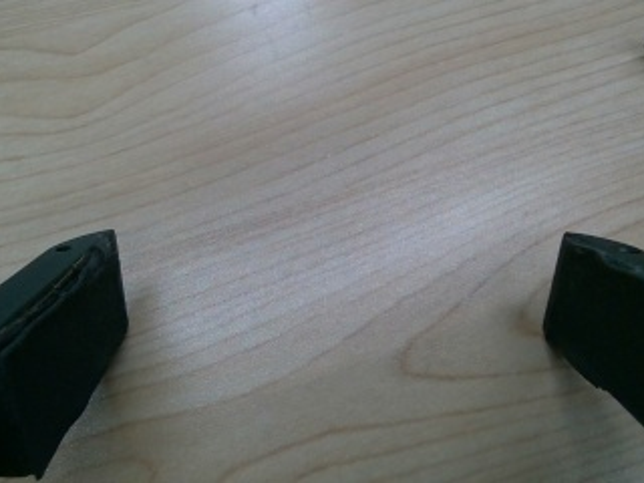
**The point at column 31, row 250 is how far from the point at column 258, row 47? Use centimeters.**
Close to 8.4 centimeters.

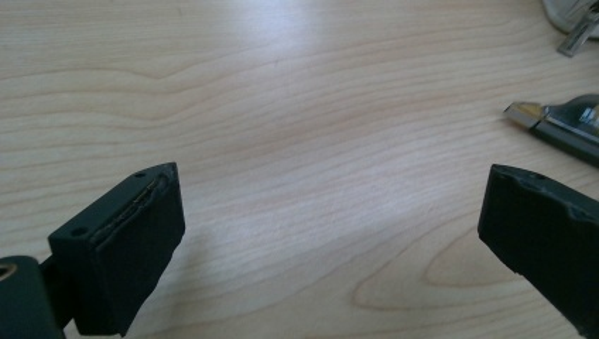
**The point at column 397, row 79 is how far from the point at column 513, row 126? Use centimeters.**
Close to 6.2 centimeters.

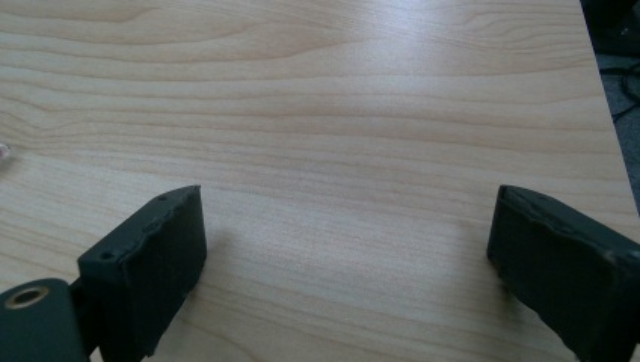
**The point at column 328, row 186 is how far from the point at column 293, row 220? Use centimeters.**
Close to 1.7 centimeters.

